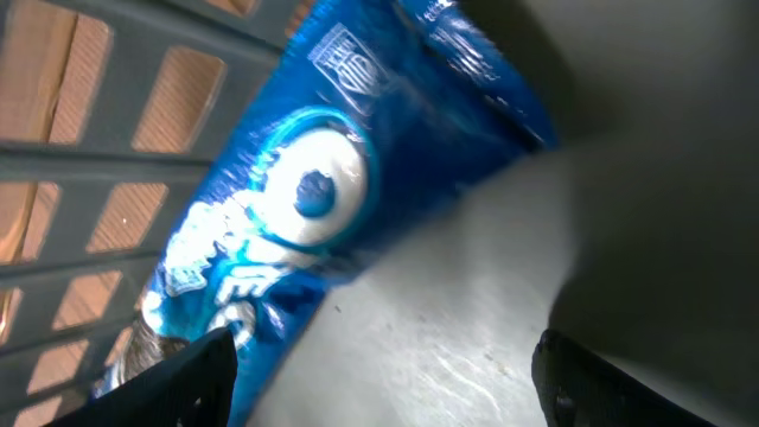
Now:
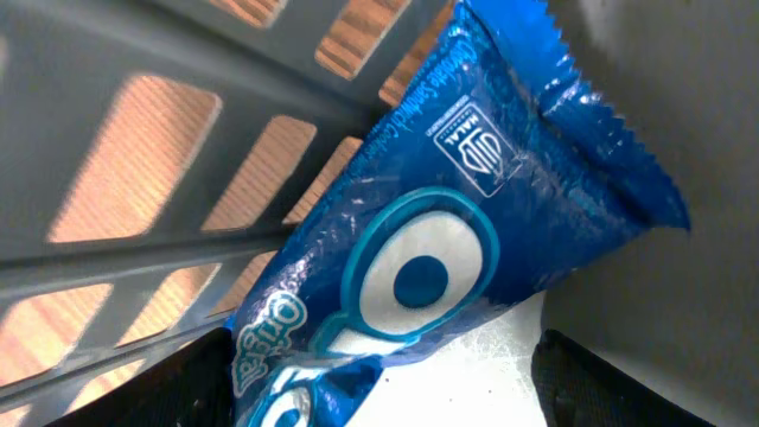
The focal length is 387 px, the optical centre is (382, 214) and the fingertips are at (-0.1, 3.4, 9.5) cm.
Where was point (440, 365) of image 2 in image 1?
[383, 292]
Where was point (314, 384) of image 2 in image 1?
[259, 302]
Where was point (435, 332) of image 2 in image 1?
[340, 245]
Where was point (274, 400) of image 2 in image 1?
[218, 309]
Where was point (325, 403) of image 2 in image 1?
[269, 318]
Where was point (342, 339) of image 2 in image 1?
[259, 249]
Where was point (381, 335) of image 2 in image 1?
[291, 245]
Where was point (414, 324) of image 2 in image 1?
[317, 235]
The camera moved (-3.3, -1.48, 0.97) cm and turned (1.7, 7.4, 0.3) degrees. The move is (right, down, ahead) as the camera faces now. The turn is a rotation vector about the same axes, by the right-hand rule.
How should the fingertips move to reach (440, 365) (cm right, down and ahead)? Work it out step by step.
Match in image 1: (383, 292)
Lens distortion: small
With the camera's turn undone = (383, 292) rotated by (-1.7, -7.4, -0.3) degrees = (333, 305)
Shift in x = 333 − 440 = -107 px
Pixels from centre = 333 − 382 = -49 px
Depth = (focal length × move right − pixels from centre × move ahead) / shift = (387 × (-3.3) − (-49) × 0.97) / (-107) = (-1277.1 − (-47.53)) / (-107) = -1229.57 / (-107) = 11.5 cm
Right of the camera = (x − centre x) × depth / focal length = (440 − 382) × 11.5 / 387 = 1.7 cm
Down from the camera = (y − centre y) × depth / focal length = (365 − 214) × 11.5 / 387 = 4.5 cm
Offset = (right, down, depth) − fingertips = (1.7, 4.5, 11.5) − (-0.1, 3.4, 9.5) = (1.8, 1.1, 2.0) cm
Between the fingers? no
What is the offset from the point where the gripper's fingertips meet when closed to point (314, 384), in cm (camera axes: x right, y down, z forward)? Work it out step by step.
Match in image 1: (259, 302)
Lens distortion: small
With the camera's turn undone = (259, 302) rotated by (-1.7, -7.4, -0.3) degrees = (201, 320)
Shift in x = 201 − 314 = -113 px
Pixels from centre = 201 − 382 = -181 px
Depth = (focal length × move right − pixels from centre × move ahead) / shift = (387 × (-3.3) − (-181) × 0.97) / (-113) = (-1277.1 − (-175.57)) / (-113) = -1101.53 / (-113) = 9.7 cm
Right of the camera = (x − centre x) × depth / focal length = (314 − 382) × 9.7 / 387 = -1.7 cm
Down from the camera = (y − centre y) × depth / focal length = (384 − 214) × 9.7 / 387 = 4.3 cm
Offset = (right, down, depth) − fingertips = (-1.7, 4.3, 9.7) − (-0.1, 3.4, 9.5) = (-1.6, 0.9, 0.2) cm
Between the fingers? yes
